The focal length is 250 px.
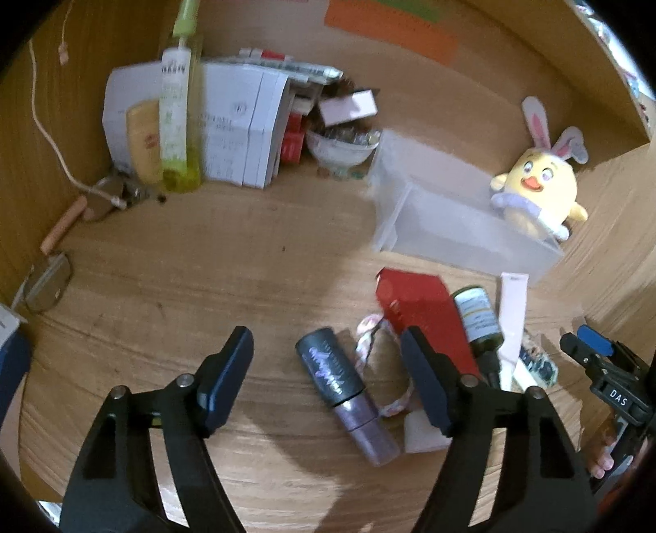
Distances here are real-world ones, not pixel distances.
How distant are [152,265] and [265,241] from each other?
0.104 meters

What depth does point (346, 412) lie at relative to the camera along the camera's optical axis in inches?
4.63

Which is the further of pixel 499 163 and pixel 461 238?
pixel 499 163

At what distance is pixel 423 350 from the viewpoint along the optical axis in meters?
0.085

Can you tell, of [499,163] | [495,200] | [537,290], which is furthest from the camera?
[499,163]

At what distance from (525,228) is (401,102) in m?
0.299

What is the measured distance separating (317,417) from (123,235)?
22.9 centimetres

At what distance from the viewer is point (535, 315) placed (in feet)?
0.779

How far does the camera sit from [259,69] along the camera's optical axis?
17.5cm

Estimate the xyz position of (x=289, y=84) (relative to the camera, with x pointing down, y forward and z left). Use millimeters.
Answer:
(-184, 207, 39)

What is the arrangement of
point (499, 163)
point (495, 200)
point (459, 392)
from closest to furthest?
1. point (459, 392)
2. point (495, 200)
3. point (499, 163)

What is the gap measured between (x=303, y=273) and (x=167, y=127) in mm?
201

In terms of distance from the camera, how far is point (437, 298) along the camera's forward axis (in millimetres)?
177

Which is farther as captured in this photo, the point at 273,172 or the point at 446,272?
the point at 273,172

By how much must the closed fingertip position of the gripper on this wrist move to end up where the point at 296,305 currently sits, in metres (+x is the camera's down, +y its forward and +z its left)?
(-0.005, 0.052, 0.023)

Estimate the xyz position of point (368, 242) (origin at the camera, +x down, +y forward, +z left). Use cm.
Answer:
(-2.3, 25.0, -4.1)

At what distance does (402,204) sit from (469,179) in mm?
217

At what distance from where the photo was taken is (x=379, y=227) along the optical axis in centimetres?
24.3

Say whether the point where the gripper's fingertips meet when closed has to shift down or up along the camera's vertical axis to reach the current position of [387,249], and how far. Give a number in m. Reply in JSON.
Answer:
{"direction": "up", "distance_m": 0.051}

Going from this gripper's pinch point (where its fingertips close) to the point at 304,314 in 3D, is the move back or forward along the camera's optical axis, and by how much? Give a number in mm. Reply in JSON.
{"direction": "forward", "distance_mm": 48}

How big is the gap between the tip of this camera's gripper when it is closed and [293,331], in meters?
0.044

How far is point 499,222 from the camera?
202 millimetres

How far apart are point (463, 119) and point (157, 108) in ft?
1.490

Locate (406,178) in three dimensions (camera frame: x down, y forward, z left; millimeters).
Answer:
(-71, 193, -65)

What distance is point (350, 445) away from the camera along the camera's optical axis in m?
0.121

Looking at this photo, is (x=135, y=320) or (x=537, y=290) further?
(x=537, y=290)

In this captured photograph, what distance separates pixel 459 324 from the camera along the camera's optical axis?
0.533ft
